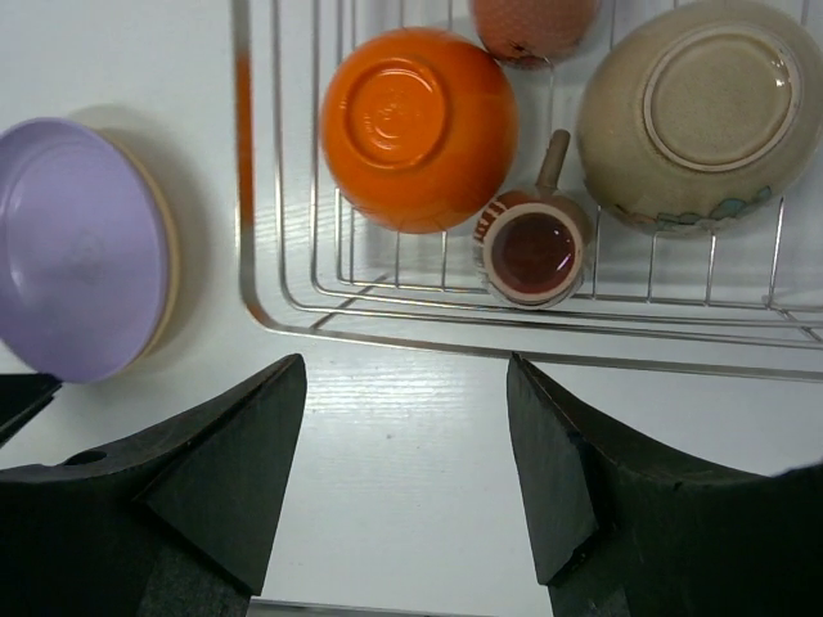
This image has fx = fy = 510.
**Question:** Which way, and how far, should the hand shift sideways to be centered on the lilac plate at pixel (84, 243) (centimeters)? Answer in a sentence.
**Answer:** The lateral move that lines the hand up with the lilac plate at pixel (84, 243) is 26.9 centimeters left.

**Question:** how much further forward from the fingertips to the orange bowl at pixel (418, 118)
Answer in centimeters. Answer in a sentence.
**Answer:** Depth-wise, along the approach, the orange bowl at pixel (418, 118) lies in front of the fingers by 14.5 centimeters.

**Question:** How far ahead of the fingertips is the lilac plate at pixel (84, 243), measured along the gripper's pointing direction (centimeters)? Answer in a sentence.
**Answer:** Ignoring sideways offset, the lilac plate at pixel (84, 243) is ahead of the fingertips along the gripper's pointing direction by 21.4 centimeters.

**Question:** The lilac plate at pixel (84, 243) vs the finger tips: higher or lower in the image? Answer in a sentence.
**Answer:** In the image, the lilac plate at pixel (84, 243) appears higher than the finger tips.

